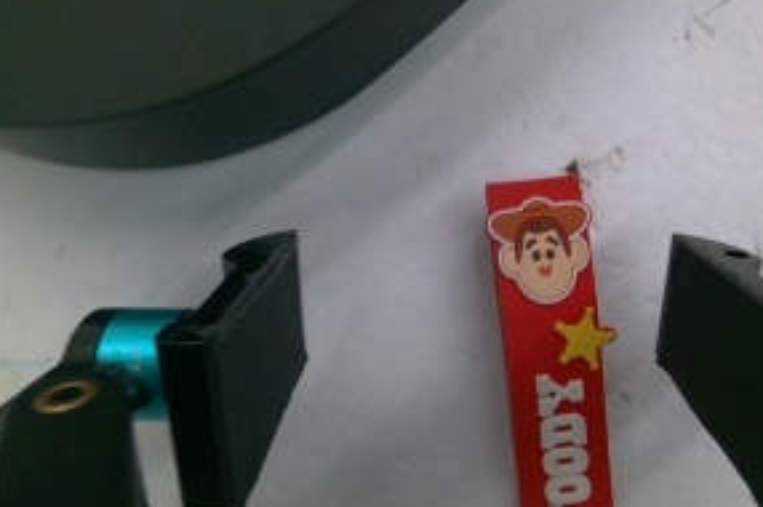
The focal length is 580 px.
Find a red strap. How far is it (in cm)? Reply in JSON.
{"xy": [556, 374], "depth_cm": 9.8}
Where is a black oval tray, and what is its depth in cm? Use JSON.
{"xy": [196, 110], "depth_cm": 9.1}
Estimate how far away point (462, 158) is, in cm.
11.5
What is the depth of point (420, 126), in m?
0.116
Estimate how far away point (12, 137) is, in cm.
9.3
